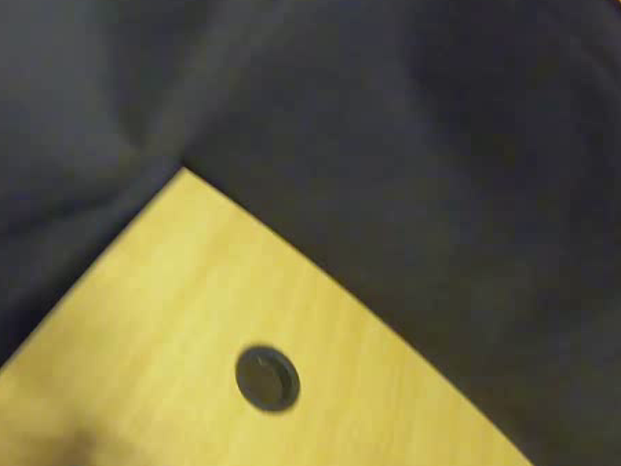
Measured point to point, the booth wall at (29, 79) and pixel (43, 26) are 4.1 cm apart.
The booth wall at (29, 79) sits 22.0 cm from the camera.
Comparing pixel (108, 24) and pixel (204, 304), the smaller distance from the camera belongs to pixel (108, 24).
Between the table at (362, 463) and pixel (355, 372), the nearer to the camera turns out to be the table at (362, 463).
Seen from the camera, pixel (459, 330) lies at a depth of 44.2 cm.
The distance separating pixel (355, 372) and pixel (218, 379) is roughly 15.3 cm.
